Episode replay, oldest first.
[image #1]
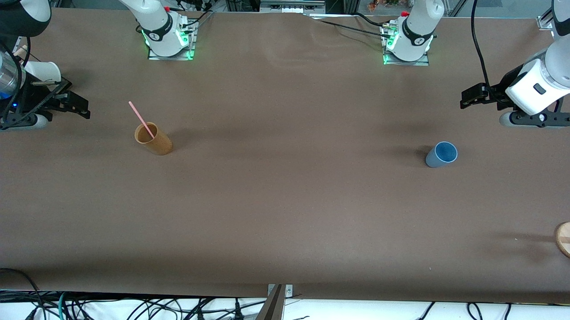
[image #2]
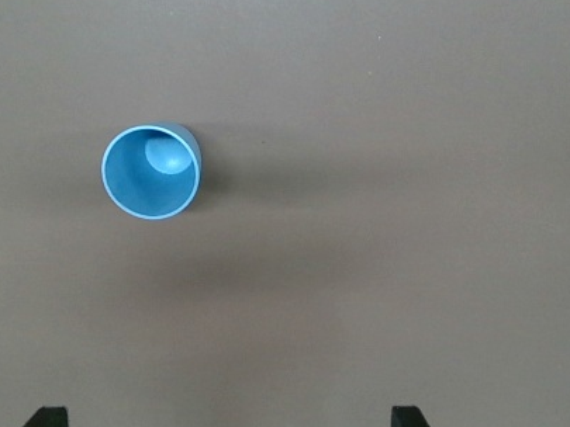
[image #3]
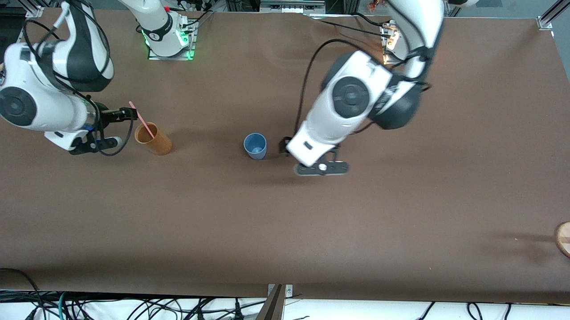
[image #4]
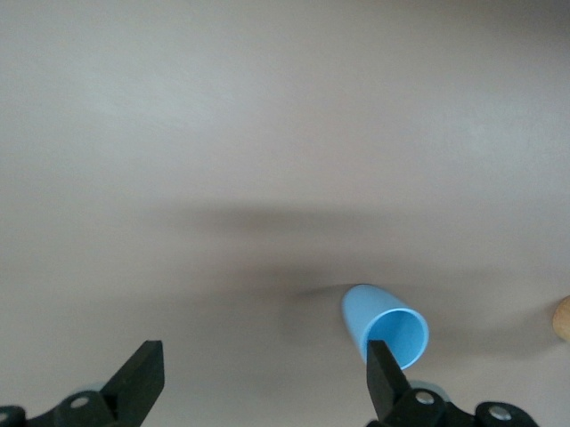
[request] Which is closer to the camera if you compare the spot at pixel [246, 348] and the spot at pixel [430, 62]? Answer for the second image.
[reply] the spot at pixel [430, 62]
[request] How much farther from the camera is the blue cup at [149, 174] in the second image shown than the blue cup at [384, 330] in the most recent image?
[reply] 11.2 centimetres
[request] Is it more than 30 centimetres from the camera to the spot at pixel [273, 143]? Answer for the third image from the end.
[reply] yes
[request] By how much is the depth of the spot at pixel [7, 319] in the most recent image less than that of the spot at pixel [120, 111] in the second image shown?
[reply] 11.3 centimetres
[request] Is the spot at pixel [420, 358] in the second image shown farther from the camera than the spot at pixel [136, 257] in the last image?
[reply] yes
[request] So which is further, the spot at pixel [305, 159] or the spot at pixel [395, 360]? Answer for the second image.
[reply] the spot at pixel [395, 360]
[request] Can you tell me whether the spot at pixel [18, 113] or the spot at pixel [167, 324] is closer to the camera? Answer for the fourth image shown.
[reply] the spot at pixel [18, 113]
